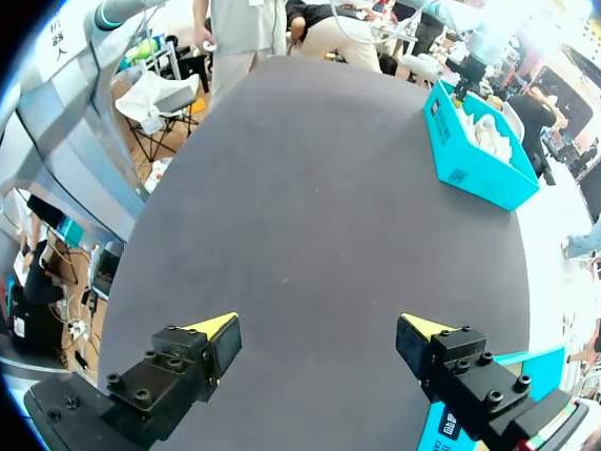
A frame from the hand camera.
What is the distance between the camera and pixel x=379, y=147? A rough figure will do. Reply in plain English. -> 50cm from the camera.
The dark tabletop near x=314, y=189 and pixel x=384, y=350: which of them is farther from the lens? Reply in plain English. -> The dark tabletop near x=314, y=189 is the more distant one.
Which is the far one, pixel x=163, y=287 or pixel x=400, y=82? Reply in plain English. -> Probably pixel x=400, y=82.
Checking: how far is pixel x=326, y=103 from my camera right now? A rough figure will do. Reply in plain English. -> Its depth is about 57cm.
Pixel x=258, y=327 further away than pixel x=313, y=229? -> nope
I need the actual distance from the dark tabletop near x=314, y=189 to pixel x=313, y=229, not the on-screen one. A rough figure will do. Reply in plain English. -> 9cm or so.
